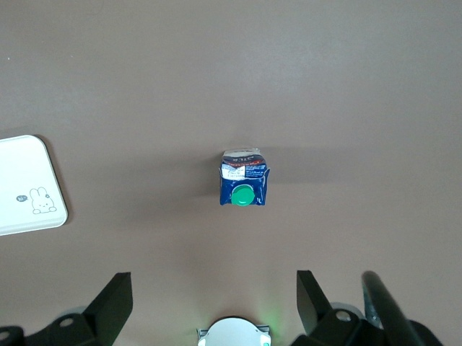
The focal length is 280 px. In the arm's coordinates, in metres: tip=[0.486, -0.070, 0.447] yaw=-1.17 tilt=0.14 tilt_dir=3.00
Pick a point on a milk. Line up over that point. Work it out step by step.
Milk: pixel (244, 180)
Going straight down, the gripper lands at: (236, 175)
Offset right in the picture ≈ 0.012 m
Offset up in the picture ≈ -0.008 m
Picture right, in the arm's axes = (cos(yaw), sin(yaw)) = (cos(-1.17), sin(-1.17)) = (0.390, -0.921)
Picture up, in the arm's axes = (-sin(yaw), cos(yaw)) = (0.921, 0.390)
Move = offset right * picture right + offset up * picture up = 0.012 * (0.390, -0.921) + (-0.008) * (0.921, 0.390) = (-0.003, -0.014) m
New position = tip + move = (0.486, -0.070) + (-0.003, -0.014) = (0.483, -0.084) m
Distance to move = sqrt((-0.003)^2 + (-0.014)^2) = 0.014 m
Lined up before moving (within 0.02 m)? 0.014 < 0.02, so yes
